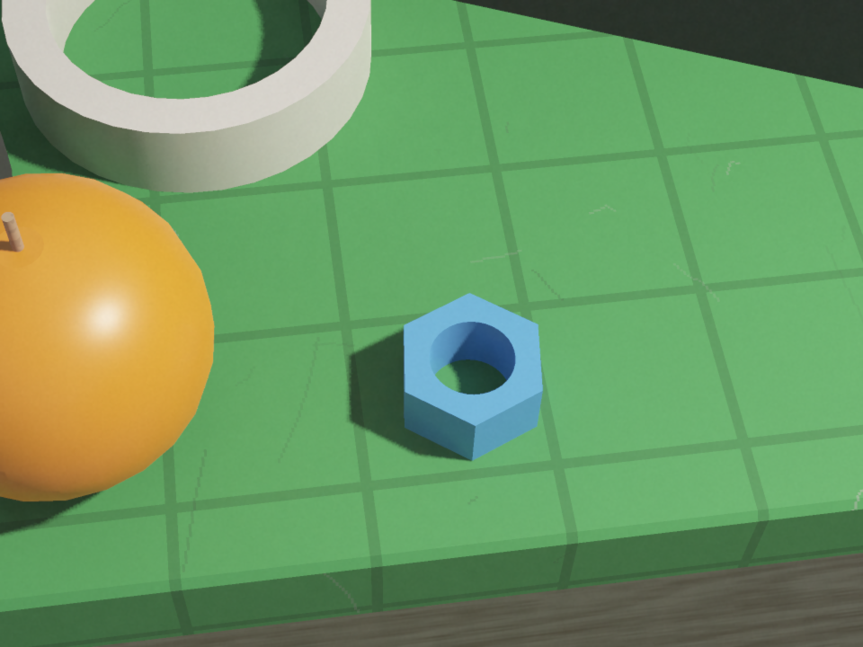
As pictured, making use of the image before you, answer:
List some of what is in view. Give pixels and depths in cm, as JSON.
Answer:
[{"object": "nut", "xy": [475, 341], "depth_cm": 37.5}]

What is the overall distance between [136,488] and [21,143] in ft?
0.37

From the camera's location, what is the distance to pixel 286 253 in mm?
399

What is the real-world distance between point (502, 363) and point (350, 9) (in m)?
0.11

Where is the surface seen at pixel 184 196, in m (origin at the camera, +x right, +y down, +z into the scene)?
(-0.066, -0.034, 0.409)

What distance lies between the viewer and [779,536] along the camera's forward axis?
371mm

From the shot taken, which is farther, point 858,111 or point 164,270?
point 858,111

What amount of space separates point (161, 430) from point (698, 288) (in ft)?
0.48

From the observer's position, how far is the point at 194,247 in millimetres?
400

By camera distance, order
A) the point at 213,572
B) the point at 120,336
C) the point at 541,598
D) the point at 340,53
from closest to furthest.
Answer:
the point at 120,336
the point at 213,572
the point at 340,53
the point at 541,598

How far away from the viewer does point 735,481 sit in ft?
1.20

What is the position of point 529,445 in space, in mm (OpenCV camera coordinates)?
(24, 29, 369)

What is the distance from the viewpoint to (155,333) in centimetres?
32.0

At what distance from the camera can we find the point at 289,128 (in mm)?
402

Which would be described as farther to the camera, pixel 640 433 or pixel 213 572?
pixel 640 433

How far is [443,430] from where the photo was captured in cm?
36.2

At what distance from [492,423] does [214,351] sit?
0.07 metres

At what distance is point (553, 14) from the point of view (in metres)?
0.45
